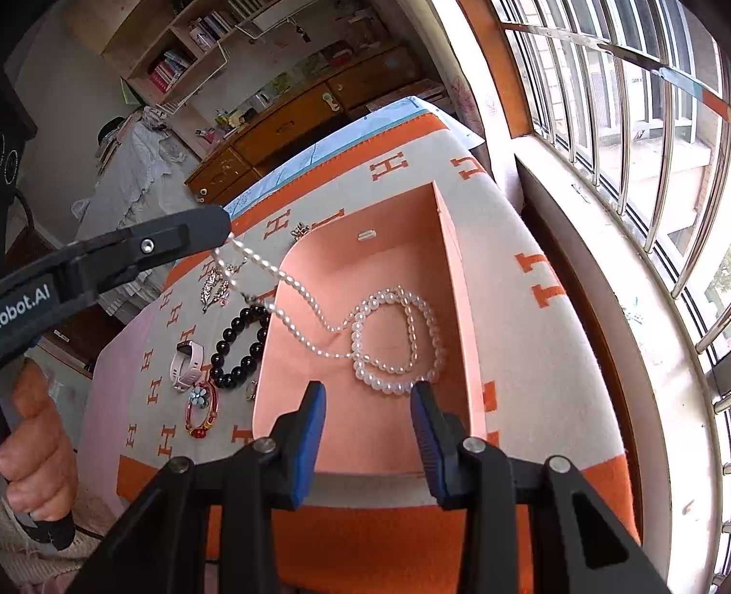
Question: which one is more distant point x=362, y=190 or point x=351, y=87
Answer in JSON.
Answer: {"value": "point x=351, y=87"}

Question: Guess how far point x=432, y=112 is from the lens. [centimetres] No need to be exact. Answer in JSON.
Answer: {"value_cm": 37}

Question: What distance separates point x=526, y=86 from the camera (centimetres)? No need to be exact. Answer in JSON.
Answer: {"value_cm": 63}

Question: Please identify which of point x=181, y=139 and point x=333, y=79 is nearest the camera. Answer in JSON.
Answer: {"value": "point x=333, y=79"}

Question: If I'm looking through this camera, how far away is point x=592, y=306 (centimetres)? No need to be exact. Answer in JSON.
Answer: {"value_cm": 56}

